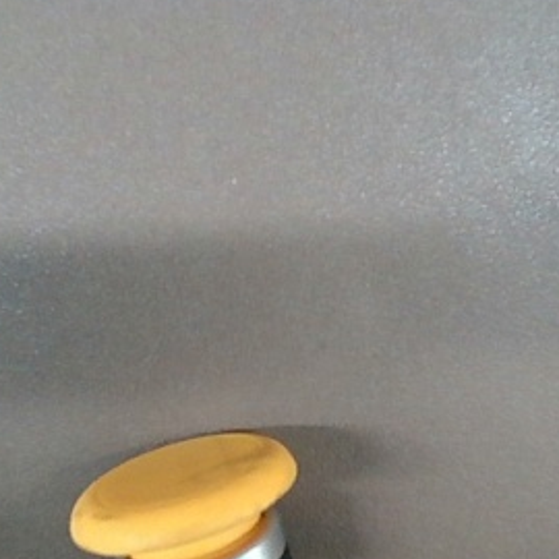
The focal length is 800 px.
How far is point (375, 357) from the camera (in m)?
0.150
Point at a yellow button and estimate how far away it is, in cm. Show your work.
Pixel: (183, 504)
Edges: (75, 540), (295, 474)
Apparent span = sqrt((295 - 75)^2 + (540 - 474)^2) = 230 px
Physical span ≈ 3.7 cm
Depth = focal length * physical span / apparent span = 800 * 3.7 / 230 = 12.9 cm
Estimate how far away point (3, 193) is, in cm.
14.9
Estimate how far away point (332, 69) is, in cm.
14.3
